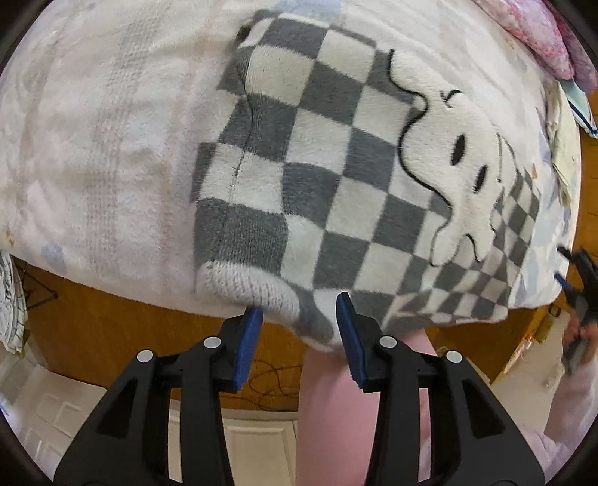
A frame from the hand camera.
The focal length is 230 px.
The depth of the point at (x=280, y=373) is 102.7 centimeters.
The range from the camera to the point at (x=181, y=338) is 84.1 centimeters.
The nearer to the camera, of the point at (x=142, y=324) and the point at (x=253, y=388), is the point at (x=142, y=324).
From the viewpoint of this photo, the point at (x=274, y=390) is 105.2 centimeters away.
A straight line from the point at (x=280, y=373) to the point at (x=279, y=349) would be 17.9 centimeters long.
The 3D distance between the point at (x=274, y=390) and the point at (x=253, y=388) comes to 11.3 centimeters.
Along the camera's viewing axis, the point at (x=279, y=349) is 98.4 centimeters out.
